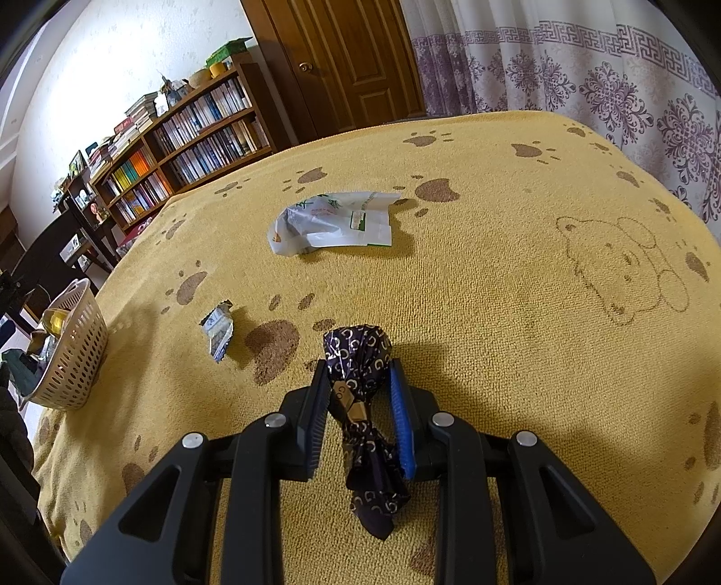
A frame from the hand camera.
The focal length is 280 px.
**Question:** Order the point at (470, 384) and the point at (198, 163) by distance to the camera: which is closest?
**Answer:** The point at (470, 384)

**Question:** Determine whether the point at (589, 233) or the point at (337, 441) is closer to the camera.
**Answer:** The point at (337, 441)

**Question:** What depth does the camera see the point at (151, 174) at in cm?
**Answer:** Approx. 140.8cm

**Question:** What's the depth to the point at (320, 524) in cm?
**Answer:** Approx. 9.0cm

**Question:** how far is it the point at (151, 174) to the point at (470, 384)
(in cm)
**Answer:** Approx. 218.3cm

